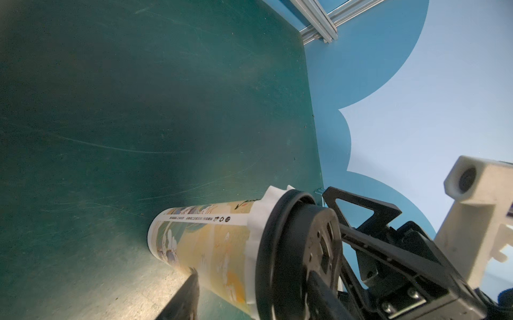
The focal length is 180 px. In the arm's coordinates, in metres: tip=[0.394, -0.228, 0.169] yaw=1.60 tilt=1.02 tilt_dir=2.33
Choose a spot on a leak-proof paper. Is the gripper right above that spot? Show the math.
Leak-proof paper: at (259, 222)
Going straight down, the gripper lands at: (254, 270)
Offset right in the picture ≈ 0.005 m
Offset up in the picture ≈ 0.023 m
Picture right, in the arm's axes = (cos(yaw), sin(yaw)) = (cos(1.60), sin(1.60)) = (-0.029, 1.000)
Picture up, in the arm's axes = (-sin(yaw), cos(yaw)) = (-1.000, -0.029)
Move = offset right × picture right + offset up × picture up = 0.005 × (-0.029, 1.000) + 0.023 × (-1.000, -0.029) = (-0.023, 0.004) m
Goal = tip + move = (0.394, -0.228) + (-0.023, 0.004) = (0.371, -0.224) m
Distance to move = √((-0.023)² + 0.004²) = 0.023 m
Lined up (within 0.02 m)? 0.023 ≥ 0.02, so no
